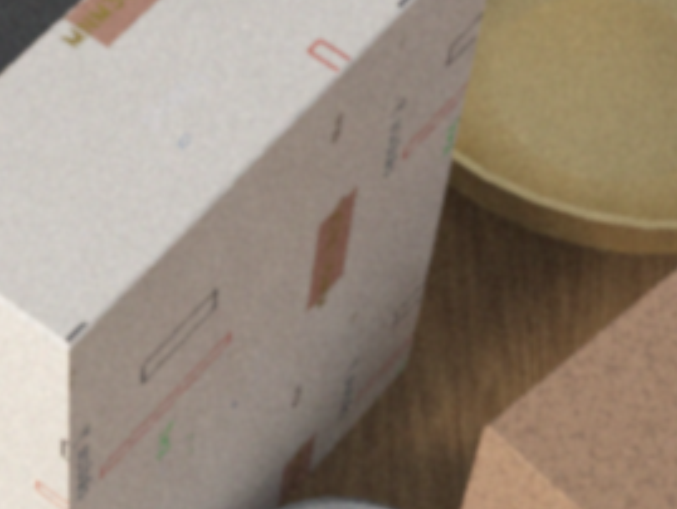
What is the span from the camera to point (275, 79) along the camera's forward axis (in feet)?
1.945

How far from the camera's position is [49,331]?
54.9 cm

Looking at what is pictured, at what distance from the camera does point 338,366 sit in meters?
0.737

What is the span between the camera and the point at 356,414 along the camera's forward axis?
78.5 cm

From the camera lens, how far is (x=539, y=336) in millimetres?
815

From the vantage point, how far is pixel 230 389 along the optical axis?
662mm

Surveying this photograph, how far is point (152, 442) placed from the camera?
632mm

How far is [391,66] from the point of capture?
62.4 cm

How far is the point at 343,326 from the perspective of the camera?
718 millimetres
